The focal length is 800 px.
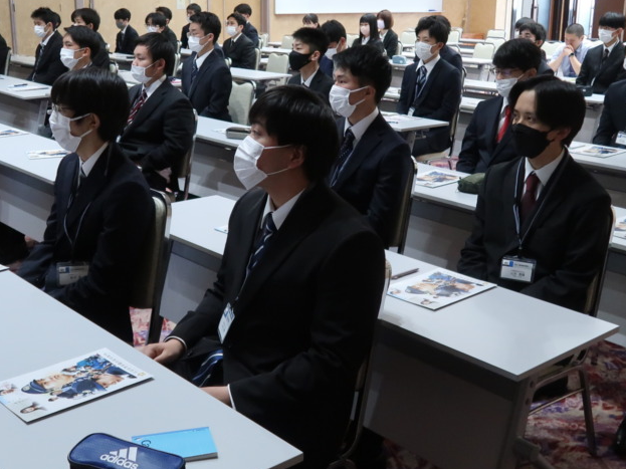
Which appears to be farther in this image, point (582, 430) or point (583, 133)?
point (583, 133)

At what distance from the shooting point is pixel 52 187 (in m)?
4.09

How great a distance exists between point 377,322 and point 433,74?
433cm

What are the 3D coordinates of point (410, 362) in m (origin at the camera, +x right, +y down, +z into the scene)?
(0.30, 0.39, 2.45)

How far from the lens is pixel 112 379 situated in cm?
185

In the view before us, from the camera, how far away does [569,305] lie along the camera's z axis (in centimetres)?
267

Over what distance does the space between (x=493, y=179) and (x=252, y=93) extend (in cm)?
314

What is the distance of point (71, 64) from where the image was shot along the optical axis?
626 cm

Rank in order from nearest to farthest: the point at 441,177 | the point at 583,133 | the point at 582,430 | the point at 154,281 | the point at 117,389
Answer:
the point at 117,389
the point at 154,281
the point at 582,430
the point at 441,177
the point at 583,133

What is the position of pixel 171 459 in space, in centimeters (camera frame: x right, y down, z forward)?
(-26, 41, 146)

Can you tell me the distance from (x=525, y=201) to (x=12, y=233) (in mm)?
3568

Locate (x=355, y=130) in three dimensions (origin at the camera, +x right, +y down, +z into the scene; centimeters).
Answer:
(18, -45, 340)

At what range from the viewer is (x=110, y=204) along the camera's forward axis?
8.66 ft

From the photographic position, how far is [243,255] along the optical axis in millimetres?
2269

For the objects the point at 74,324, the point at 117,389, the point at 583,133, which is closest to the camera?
the point at 117,389

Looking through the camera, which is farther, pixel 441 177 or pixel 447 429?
pixel 441 177

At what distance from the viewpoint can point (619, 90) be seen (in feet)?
17.2

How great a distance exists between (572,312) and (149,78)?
3173 mm

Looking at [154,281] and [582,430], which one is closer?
[154,281]

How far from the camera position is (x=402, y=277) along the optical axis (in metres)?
2.63

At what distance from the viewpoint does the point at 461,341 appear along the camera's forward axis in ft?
6.99

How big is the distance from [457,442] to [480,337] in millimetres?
370

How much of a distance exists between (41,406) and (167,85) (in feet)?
10.7
